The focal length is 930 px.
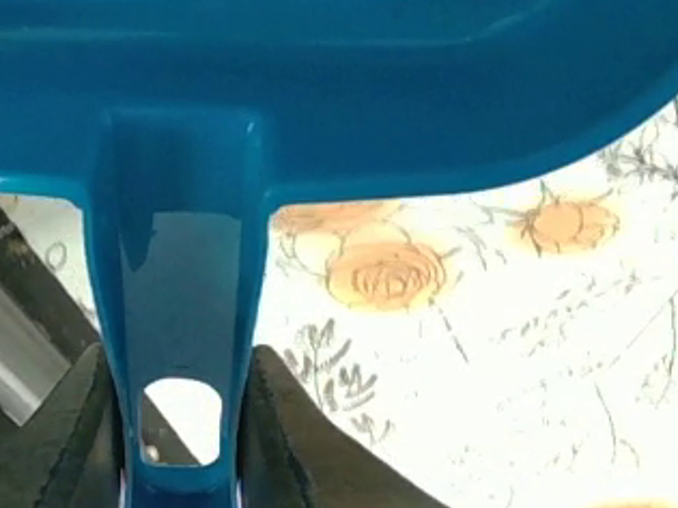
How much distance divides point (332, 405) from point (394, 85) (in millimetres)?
160

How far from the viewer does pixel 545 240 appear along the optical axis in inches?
8.13

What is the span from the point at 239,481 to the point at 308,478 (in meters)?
0.051

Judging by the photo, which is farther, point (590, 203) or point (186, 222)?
point (590, 203)

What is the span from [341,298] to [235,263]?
10.6cm

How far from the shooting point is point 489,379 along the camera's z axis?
10.01 inches

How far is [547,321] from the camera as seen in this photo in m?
0.232

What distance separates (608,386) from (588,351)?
21 mm

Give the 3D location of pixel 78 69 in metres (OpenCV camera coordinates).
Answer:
(-0.031, -0.022, 0.108)

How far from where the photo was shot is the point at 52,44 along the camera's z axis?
0.363 feet

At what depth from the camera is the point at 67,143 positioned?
0.330ft

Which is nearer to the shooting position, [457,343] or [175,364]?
[175,364]

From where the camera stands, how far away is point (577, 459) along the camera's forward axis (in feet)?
0.977

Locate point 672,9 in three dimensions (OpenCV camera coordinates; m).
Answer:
(0.034, -0.025, 0.103)

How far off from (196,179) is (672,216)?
0.126 m

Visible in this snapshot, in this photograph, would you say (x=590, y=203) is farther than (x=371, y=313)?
No

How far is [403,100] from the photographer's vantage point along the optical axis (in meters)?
0.111

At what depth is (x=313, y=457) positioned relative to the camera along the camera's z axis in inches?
3.77

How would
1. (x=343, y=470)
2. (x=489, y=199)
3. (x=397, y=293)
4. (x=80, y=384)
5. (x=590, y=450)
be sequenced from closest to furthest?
(x=343, y=470) → (x=80, y=384) → (x=489, y=199) → (x=397, y=293) → (x=590, y=450)

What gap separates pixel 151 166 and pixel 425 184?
0.101 ft

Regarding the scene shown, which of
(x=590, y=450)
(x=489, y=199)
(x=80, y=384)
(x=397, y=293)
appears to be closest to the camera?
(x=80, y=384)

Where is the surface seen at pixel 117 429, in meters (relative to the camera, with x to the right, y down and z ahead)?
(-0.031, 0.025, 0.129)

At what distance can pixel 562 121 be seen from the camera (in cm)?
10.5
